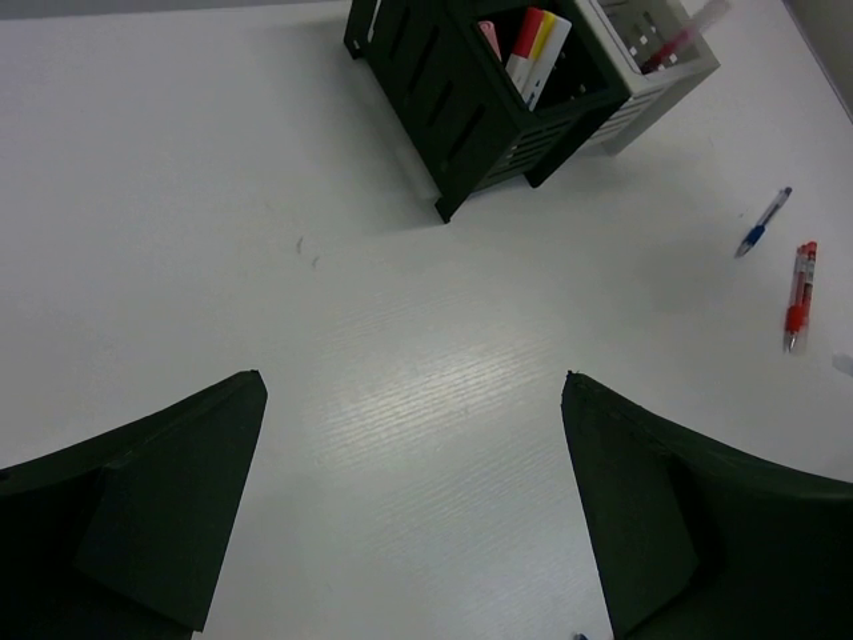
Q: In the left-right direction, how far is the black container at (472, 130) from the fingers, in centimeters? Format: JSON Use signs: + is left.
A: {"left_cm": -3.7}
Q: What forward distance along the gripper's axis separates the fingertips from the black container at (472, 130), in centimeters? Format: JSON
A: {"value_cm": 25.0}
